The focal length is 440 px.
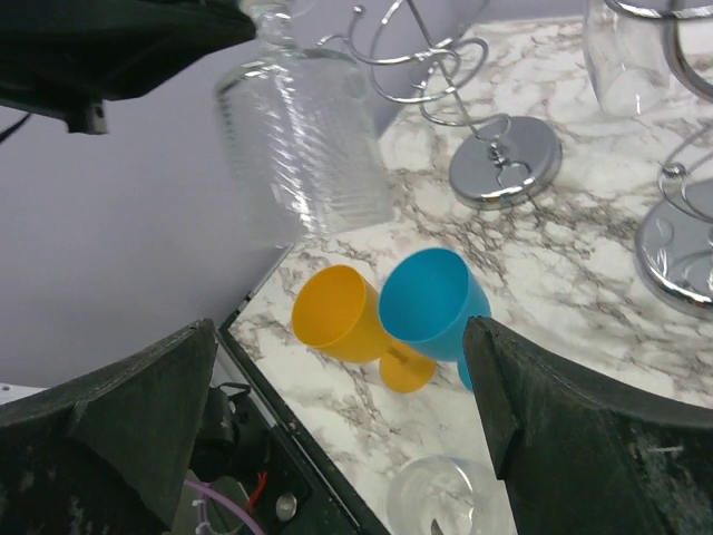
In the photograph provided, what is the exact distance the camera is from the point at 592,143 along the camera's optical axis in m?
0.532

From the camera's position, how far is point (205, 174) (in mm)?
675

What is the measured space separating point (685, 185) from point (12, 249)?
2.631 ft

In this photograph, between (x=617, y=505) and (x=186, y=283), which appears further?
(x=186, y=283)

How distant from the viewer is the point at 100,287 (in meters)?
0.650

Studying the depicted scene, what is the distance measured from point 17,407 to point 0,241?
2.062ft

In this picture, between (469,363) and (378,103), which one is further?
(378,103)

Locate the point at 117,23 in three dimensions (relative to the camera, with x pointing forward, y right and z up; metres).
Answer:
(0.173, -0.097, 0.099)

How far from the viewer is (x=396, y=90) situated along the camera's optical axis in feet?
2.682

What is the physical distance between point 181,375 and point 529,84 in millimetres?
675

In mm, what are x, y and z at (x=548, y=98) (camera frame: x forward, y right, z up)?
(607, 264, 241)

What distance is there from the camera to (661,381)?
37.3 cm

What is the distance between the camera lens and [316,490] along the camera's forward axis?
0.499 meters

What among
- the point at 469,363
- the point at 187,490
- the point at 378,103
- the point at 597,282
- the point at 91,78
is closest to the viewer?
the point at 469,363

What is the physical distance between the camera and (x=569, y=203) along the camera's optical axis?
19.94 inches

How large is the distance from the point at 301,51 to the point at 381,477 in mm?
430

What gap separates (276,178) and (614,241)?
417 mm

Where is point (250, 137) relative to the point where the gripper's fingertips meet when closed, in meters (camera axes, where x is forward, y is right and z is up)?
(0.019, -0.037, 0.071)

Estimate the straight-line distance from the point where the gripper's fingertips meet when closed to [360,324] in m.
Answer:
0.233

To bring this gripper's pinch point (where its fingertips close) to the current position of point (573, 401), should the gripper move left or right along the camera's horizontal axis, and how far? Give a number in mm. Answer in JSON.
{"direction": "right", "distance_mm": 44}

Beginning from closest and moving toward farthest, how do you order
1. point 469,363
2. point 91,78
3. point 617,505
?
point 617,505, point 469,363, point 91,78

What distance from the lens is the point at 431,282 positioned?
15.41 inches

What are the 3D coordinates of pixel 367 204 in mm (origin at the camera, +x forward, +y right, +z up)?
(175, 3, 26)

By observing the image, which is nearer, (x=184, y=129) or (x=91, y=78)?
(x=91, y=78)

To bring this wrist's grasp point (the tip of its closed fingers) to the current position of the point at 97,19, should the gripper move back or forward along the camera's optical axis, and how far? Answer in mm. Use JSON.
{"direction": "forward", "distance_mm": 20}

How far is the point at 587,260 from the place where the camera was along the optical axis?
0.462 meters

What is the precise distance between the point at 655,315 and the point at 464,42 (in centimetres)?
56.2
